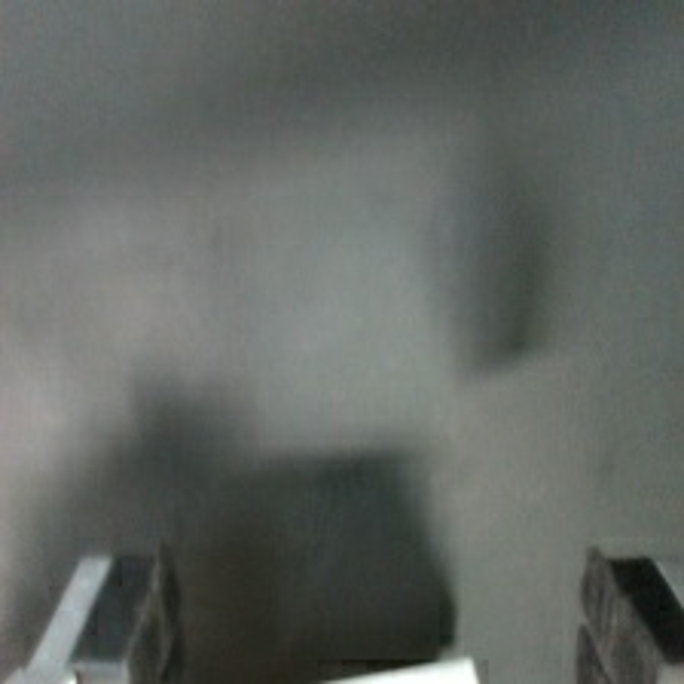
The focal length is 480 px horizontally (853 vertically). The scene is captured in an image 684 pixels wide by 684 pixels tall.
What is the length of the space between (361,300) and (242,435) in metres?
0.027

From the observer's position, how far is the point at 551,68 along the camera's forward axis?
0.083 meters

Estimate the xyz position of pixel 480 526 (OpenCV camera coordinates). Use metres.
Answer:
(0.030, 0.024, 0.109)

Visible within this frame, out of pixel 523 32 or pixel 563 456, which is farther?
pixel 563 456

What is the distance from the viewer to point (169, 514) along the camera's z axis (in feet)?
0.308

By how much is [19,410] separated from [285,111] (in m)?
0.054

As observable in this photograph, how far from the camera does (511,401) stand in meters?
0.101

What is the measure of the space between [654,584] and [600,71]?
0.160ft

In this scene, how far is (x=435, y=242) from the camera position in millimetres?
88

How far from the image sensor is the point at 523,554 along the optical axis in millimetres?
113

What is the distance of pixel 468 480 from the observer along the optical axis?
10.4cm

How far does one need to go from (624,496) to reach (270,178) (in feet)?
0.302

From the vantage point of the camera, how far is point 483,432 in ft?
0.333

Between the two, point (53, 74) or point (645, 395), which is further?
point (645, 395)

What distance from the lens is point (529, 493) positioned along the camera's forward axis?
108mm

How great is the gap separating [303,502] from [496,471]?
0.137 feet

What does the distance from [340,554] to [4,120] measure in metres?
0.074

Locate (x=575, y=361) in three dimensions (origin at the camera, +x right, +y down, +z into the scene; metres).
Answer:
(0.048, 0.003, 0.101)

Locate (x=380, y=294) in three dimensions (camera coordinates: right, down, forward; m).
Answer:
(0.006, -0.004, 0.089)

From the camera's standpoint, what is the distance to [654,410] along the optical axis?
0.108 m

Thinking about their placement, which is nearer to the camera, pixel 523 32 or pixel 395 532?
pixel 523 32
